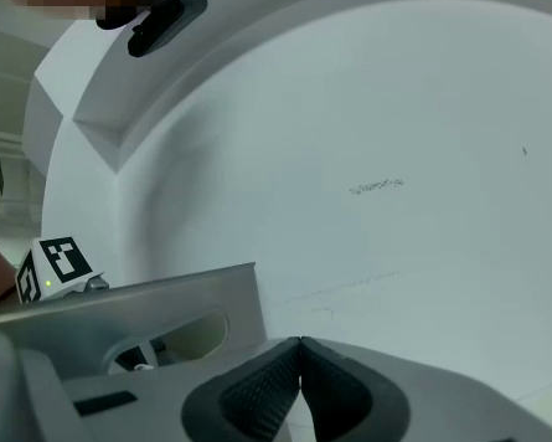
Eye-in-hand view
Operator: Is the point at (347, 323) further away from the camera than the point at (222, 175)?
1: Yes 2: No
Robot: 2: No
Operator: Is the point at (450, 257) further away from the camera than the point at (272, 210)?
1: No 2: Yes
Robot: 1: No
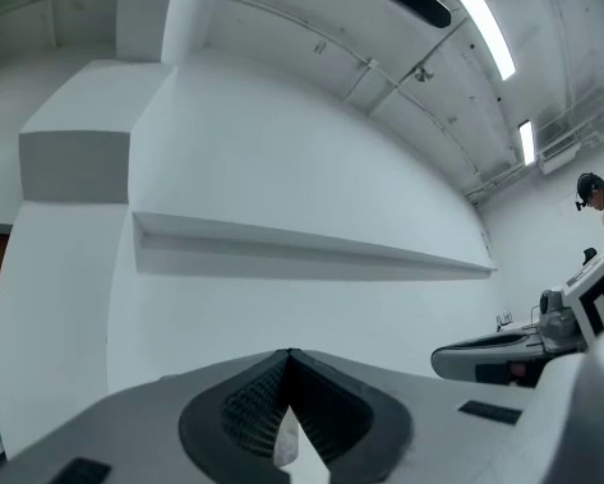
Operator: Is the point at (277, 355) further away from the camera than the point at (336, 323)?
1: Yes 2: No
Robot: 2: No
Operator: Is the point at (445, 340) further away from the camera than the point at (227, 141)?
1: No 2: Yes
Robot: 2: Yes
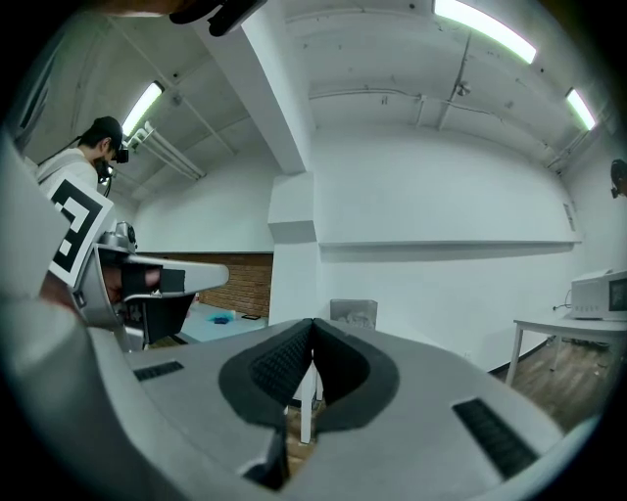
Operator: Is the point at (216, 242) further away from the camera than the point at (299, 147)?
1: No 2: Yes
Robot: 2: Yes
Operator: Is the point at (180, 198) further away from the camera than the point at (289, 125)?
1: No 2: Yes
Robot: 2: Yes
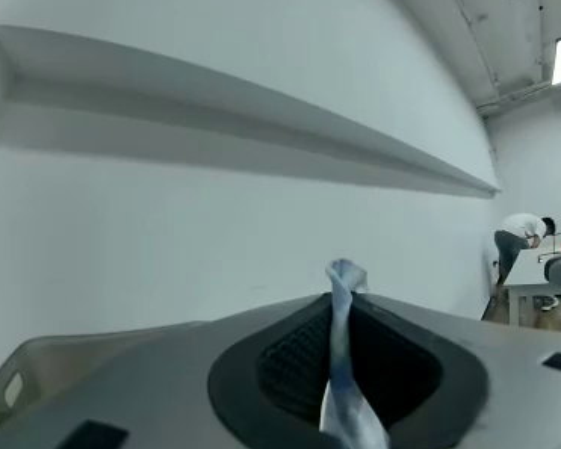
Operator: Is the point at (486, 168) further away from the camera than the point at (330, 50)?
1: No 2: Yes
Robot: 2: Yes
Operator: Is the point at (363, 170) further away from the camera than the point at (139, 99)?
1: No 2: Yes
Robot: 2: Yes
